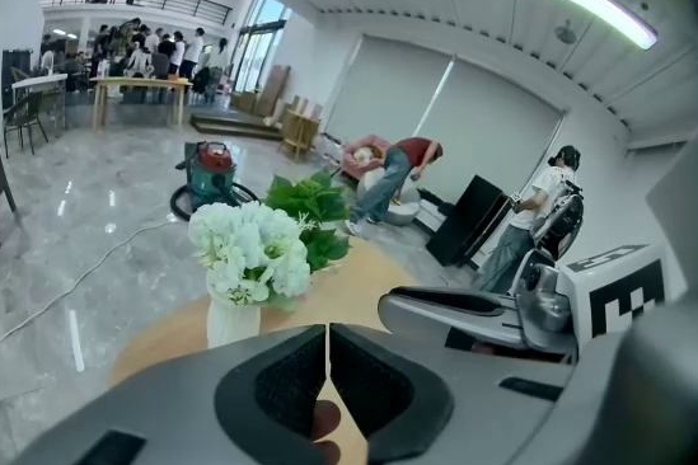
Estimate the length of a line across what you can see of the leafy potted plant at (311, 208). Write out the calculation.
Actual size ~ 18.7 cm
Edges: (295, 183), (342, 255)
Size in pixels = sqrt((342 - 295)**2 + (255 - 183)**2) = 86 px
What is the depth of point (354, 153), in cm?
273.9
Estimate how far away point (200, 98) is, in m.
3.961
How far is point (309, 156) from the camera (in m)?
3.432
